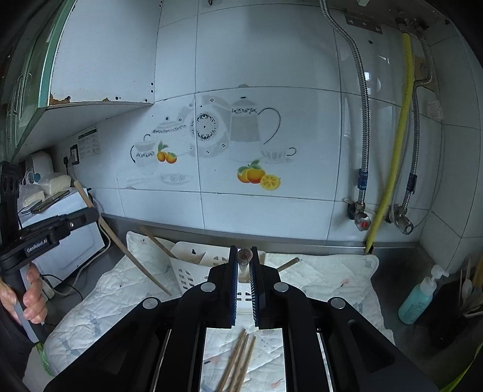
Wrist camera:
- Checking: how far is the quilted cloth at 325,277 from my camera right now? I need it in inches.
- around 17.1 in
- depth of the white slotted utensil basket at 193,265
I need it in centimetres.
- around 33.3 cm
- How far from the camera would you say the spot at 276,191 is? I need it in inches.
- around 16.8 in
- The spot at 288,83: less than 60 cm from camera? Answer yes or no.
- yes
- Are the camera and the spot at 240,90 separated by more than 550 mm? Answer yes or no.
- no
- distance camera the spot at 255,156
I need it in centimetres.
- around 40.6 cm
